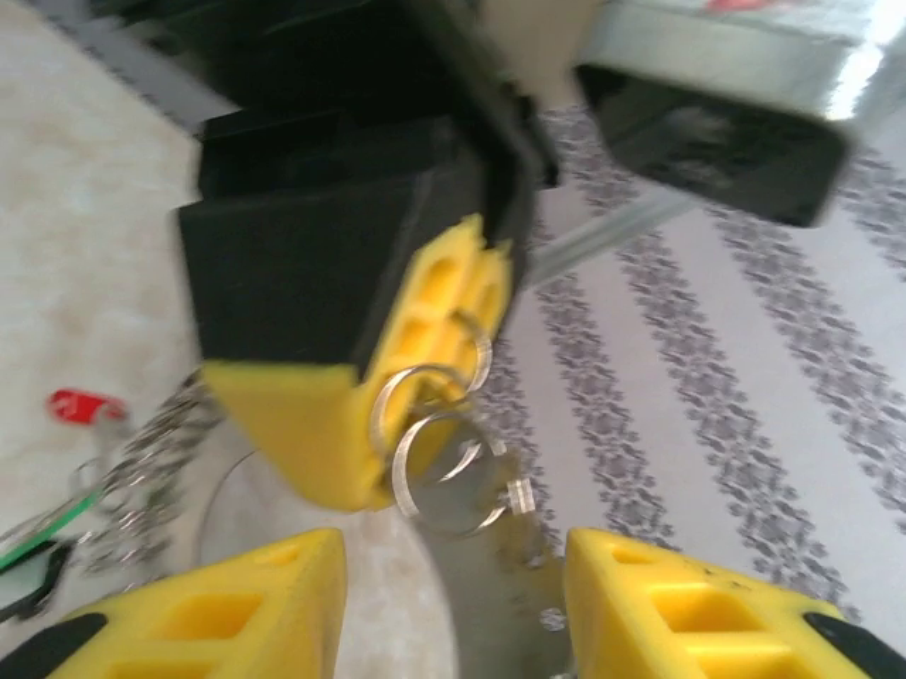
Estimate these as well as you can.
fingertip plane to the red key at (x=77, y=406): 22 cm.
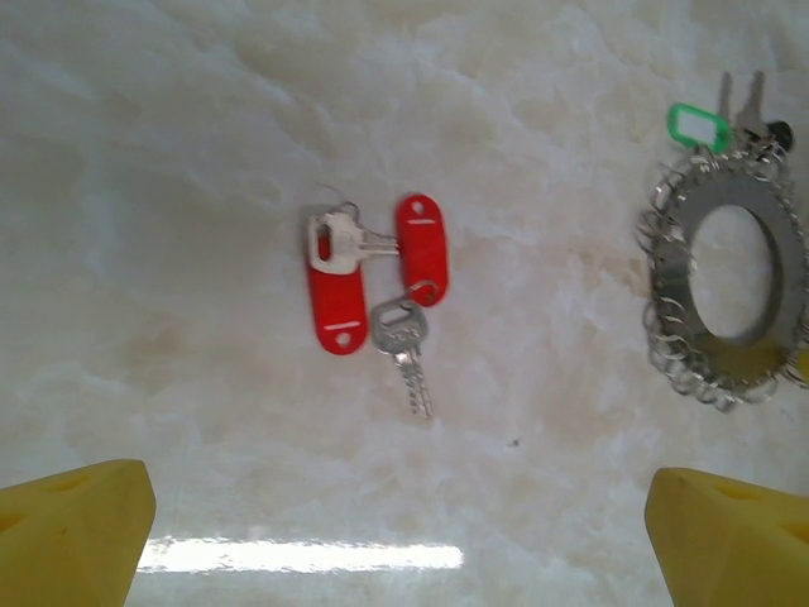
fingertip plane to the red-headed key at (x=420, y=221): 14 cm.
